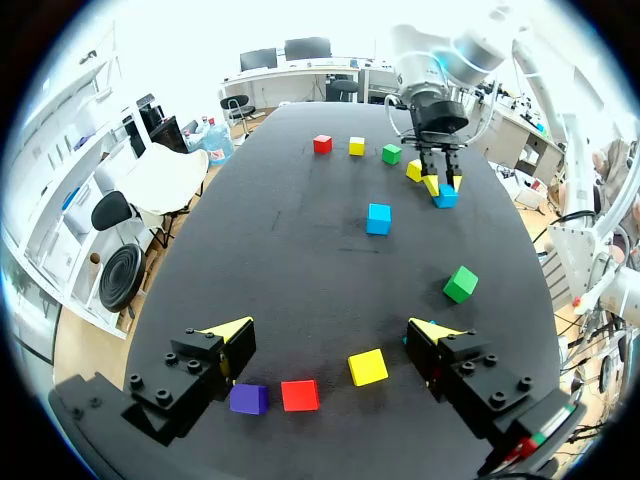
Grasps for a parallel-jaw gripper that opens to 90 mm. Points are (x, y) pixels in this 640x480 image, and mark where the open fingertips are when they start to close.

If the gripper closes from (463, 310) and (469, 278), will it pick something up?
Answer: Yes

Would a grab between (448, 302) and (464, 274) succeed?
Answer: Yes

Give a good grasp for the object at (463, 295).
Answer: [[431, 284], [479, 285]]

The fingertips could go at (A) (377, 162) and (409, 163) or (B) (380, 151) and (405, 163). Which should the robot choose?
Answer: B

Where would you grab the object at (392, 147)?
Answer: [[375, 158], [406, 159]]

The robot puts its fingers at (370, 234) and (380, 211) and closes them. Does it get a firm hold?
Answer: Yes

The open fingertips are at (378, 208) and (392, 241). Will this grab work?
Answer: Yes

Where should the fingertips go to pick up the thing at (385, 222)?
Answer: [[358, 221], [394, 225]]

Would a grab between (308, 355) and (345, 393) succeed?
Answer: No

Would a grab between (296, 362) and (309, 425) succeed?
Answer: Yes

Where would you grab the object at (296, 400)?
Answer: [[276, 395], [329, 392]]

